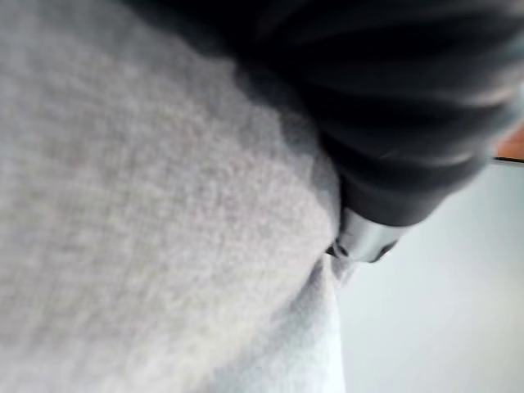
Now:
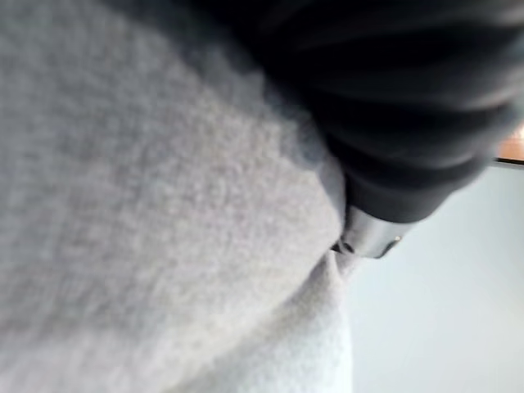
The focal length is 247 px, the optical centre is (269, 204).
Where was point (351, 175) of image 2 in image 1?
on the gripper
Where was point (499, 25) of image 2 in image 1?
on the gripper
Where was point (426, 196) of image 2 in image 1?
on the gripper
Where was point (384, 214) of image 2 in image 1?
on the gripper
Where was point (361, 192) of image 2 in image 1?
on the gripper
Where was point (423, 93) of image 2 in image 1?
on the gripper
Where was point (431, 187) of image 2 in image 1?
on the gripper
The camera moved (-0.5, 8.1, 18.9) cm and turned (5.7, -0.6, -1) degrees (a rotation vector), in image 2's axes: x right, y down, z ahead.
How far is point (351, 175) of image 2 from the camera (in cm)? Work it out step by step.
Match in image 1: it moves with the camera, so can't triangulate
Depth by eye ≈ 7.1 cm
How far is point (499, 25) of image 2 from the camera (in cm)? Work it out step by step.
Match in image 1: it moves with the camera, so can't triangulate
Depth by eye ≈ 3.7 cm
